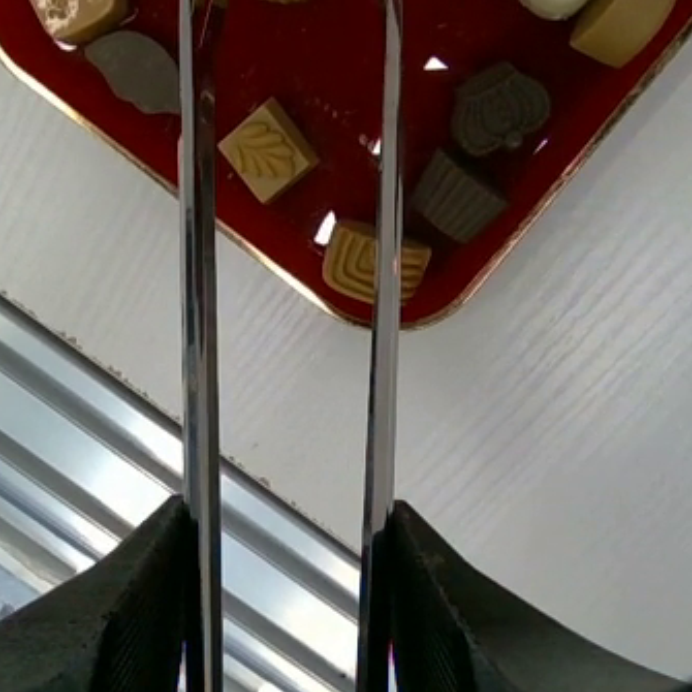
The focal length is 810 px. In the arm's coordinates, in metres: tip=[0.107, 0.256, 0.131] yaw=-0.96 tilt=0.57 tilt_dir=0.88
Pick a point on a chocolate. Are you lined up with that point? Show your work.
Chocolate: at (141, 71)
Spot straight below the gripper: (355, 359)
Offset right in the picture ~ -0.061 m
Offset up in the picture ~ 0.085 m
Picture right, in the arm's axes = (cos(yaw), sin(yaw)) = (cos(-0.96), sin(-0.96)) = (0.574, -0.819)
Picture up, in the arm's axes = (-sin(yaw), cos(yaw)) = (0.819, 0.574)
Move = offset right * picture right + offset up * picture up = -0.061 * (0.574, -0.819) + 0.085 * (0.819, 0.574) = (0.035, 0.099) m
New position = tip + move = (0.107, 0.256) + (0.035, 0.099) = (0.142, 0.355) m
Length of the move = sqrt(0.035**2 + 0.099**2) = 0.105 m
Lined up (within 0.02 m)? 0.105 >= 0.02, so no
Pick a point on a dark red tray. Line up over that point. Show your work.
Dark red tray: at (310, 54)
Spot straight below the gripper: (355, 359)
Offset right in the picture ~ -0.015 m
Offset up in the picture ~ 0.091 m
Picture right, in the arm's axes = (cos(yaw), sin(yaw)) = (cos(-0.96), sin(-0.96)) = (0.574, -0.819)
Picture up, in the arm's axes = (-sin(yaw), cos(yaw)) = (0.819, 0.574)
Move = offset right * picture right + offset up * picture up = -0.015 * (0.574, -0.819) + 0.091 * (0.819, 0.574) = (0.066, 0.065) m
New position = tip + move = (0.107, 0.256) + (0.066, 0.065) = (0.173, 0.321) m
Length of the move = sqrt(0.066**2 + 0.065**2) = 0.093 m
Lined up before the move (within 0.02 m)? 0.093 >= 0.02, so no
